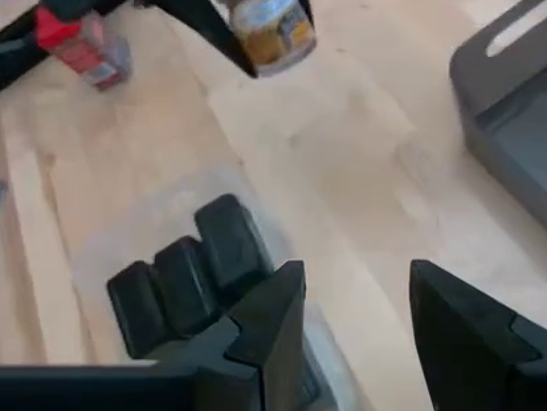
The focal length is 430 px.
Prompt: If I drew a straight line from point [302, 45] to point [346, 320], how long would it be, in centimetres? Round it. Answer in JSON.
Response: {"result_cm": 19}

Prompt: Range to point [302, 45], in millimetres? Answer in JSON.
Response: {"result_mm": 240}

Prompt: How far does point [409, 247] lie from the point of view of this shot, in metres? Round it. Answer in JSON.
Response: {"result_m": 0.30}

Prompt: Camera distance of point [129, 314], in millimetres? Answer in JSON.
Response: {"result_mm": 273}

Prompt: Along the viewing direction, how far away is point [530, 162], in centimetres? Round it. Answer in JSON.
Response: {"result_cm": 29}

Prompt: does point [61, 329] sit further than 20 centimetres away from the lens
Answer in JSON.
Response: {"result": true}

